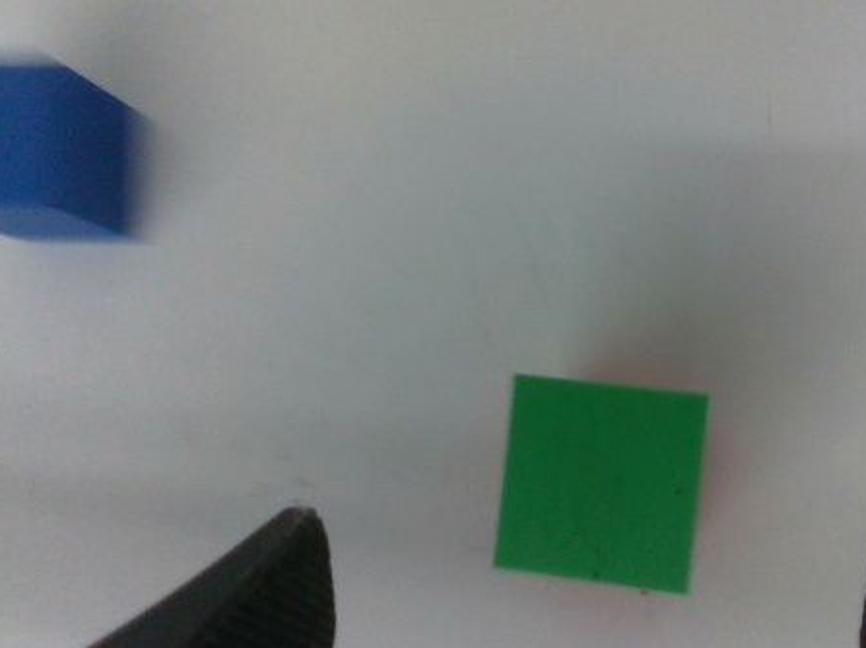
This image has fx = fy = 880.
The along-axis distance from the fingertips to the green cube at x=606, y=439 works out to 99 millimeters.
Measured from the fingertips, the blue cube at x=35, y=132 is 273 millimeters away.
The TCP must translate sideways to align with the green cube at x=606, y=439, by 8 millimeters to the right.
